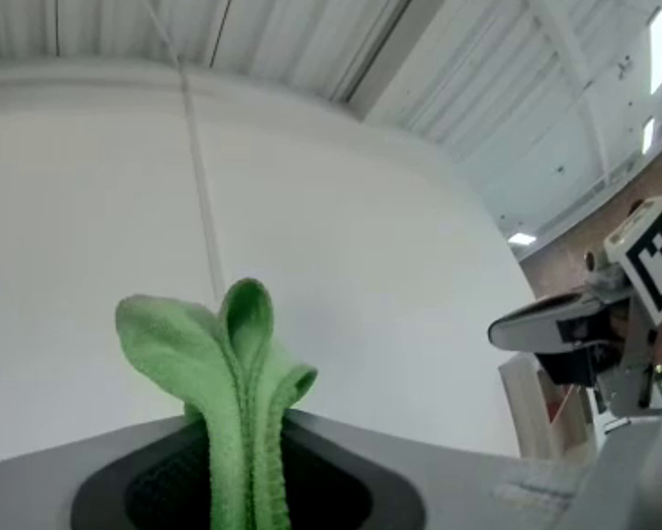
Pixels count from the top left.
**Which of these two is further from the camera: the folded cloth seen at (248, 397), the surface at (487, 174)?**
surface at (487, 174)

**Which of these two is further from the camera: the surface at (480, 225), the surface at (463, 391)?**
surface at (480, 225)

**Which of these two is further from the camera: the surface at (11, 245), the surface at (384, 78)?**
surface at (384, 78)

